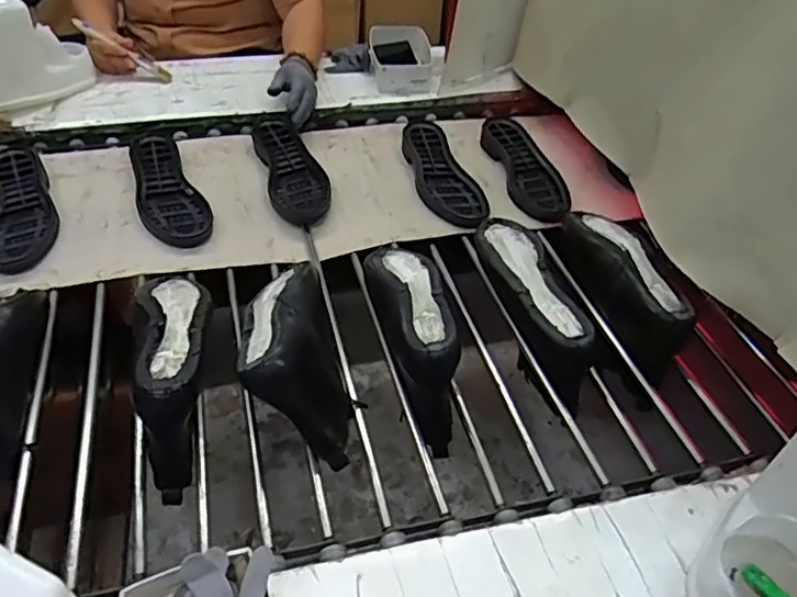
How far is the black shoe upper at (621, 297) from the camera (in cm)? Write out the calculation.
Edge pixels: (573, 211), (676, 354)
Actual size ≈ 23.2 cm
Size in the image = √((676 - 573)² + (354 - 211)²) = 176 px
Focal length ≈ 620 px
Depth = focal length · actual size / size in the image = 620 · 23.2 / 176 = 81.7 cm
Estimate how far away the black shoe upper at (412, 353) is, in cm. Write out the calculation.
Edge pixels: (377, 249), (448, 456)
Actual size ≈ 26.6 cm
Size in the image = √((448 - 377)² + (456 - 249)²) = 219 px
Depth = focal length · actual size / size in the image = 620 · 26.6 / 219 = 75.3 cm
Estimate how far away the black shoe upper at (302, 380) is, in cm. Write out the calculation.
Edge pixels: (282, 272), (338, 471)
Actual size ≈ 23.5 cm
Size in the image = √((338 - 282)² + (471 - 272)²) = 207 px
Depth = focal length · actual size / size in the image = 620 · 23.5 / 207 = 70.4 cm
